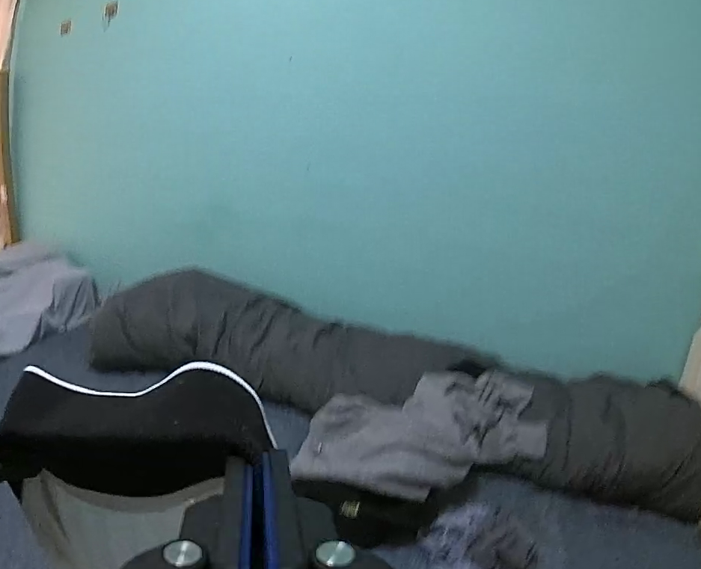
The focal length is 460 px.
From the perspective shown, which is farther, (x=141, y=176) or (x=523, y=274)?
(x=141, y=176)

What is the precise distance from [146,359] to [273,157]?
70.6 cm

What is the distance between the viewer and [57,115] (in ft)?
5.08

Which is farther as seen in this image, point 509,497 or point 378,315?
point 378,315

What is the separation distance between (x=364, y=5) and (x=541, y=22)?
51.0 cm

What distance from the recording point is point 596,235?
3.749ft

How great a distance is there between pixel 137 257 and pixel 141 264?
30 millimetres

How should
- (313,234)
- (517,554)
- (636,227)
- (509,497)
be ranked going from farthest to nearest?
(313,234)
(636,227)
(509,497)
(517,554)

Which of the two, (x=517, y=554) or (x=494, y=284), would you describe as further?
(x=494, y=284)

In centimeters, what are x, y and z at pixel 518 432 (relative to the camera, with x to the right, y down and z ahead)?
(39.1, 31.6, 95.6)

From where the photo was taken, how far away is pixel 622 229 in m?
1.11

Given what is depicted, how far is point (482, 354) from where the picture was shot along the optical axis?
122.9cm

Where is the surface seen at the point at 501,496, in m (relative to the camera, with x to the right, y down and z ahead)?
(0.351, 0.442, 0.896)

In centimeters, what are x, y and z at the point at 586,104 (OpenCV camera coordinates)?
(66.5, -50.3, 107.9)

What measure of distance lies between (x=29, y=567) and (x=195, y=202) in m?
1.21

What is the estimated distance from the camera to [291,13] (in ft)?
4.09

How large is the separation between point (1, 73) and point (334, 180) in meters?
1.62

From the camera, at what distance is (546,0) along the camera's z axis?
104.4cm

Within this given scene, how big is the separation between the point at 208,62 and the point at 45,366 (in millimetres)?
1088

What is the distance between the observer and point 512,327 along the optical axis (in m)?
1.26

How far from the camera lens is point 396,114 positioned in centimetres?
124.1

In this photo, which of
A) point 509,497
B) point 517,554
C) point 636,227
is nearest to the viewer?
point 517,554

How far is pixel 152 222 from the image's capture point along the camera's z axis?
4.965 ft
